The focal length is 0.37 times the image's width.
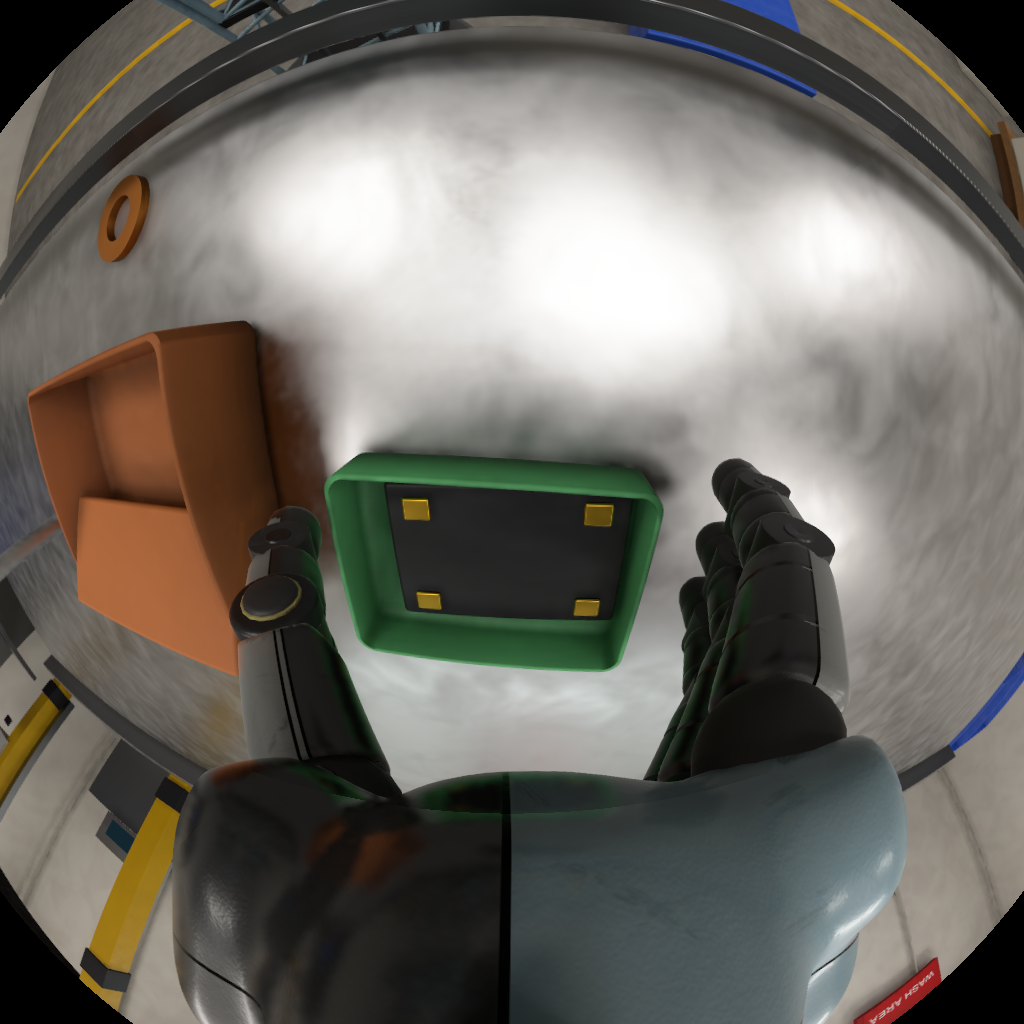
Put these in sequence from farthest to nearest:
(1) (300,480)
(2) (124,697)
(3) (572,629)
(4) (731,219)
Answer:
(2) (124,697) → (3) (572,629) → (1) (300,480) → (4) (731,219)

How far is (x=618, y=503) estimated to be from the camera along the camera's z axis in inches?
6.81

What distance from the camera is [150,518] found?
6.45 inches

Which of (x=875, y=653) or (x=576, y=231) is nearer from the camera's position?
(x=576, y=231)

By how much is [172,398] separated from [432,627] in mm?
187

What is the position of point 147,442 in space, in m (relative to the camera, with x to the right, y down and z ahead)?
(-0.265, -0.051, 0.187)

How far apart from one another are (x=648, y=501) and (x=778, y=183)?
0.598ft

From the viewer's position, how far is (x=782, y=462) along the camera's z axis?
172 millimetres

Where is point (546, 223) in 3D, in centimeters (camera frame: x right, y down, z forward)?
(1.5, -12.5, 13.3)

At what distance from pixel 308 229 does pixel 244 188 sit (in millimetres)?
61

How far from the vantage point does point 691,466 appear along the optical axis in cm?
17.8

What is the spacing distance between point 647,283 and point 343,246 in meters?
0.14

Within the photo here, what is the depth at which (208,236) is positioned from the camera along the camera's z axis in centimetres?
13.0

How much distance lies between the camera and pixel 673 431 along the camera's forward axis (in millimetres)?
171

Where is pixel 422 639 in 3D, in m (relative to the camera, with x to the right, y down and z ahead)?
(-0.053, 0.075, 0.213)

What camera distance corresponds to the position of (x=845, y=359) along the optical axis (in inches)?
5.57

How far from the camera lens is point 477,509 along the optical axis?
17.9 cm

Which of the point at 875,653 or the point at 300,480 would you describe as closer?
the point at 300,480

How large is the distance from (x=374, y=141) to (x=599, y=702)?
1.248 feet

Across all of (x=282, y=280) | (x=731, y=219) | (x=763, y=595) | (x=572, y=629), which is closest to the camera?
(x=763, y=595)

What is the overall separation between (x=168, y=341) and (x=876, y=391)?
357 mm

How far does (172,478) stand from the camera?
0.650 feet

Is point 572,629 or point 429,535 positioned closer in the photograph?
point 429,535
